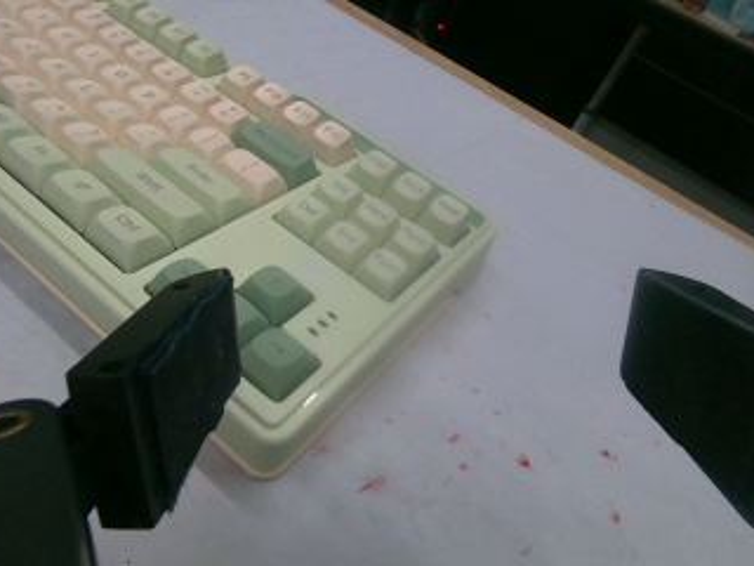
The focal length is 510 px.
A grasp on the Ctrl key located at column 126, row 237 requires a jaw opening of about 22 mm.
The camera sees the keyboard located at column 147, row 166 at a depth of 190 mm.
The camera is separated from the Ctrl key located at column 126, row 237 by 162 mm.
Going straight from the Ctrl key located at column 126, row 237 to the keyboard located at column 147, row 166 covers 41 mm.
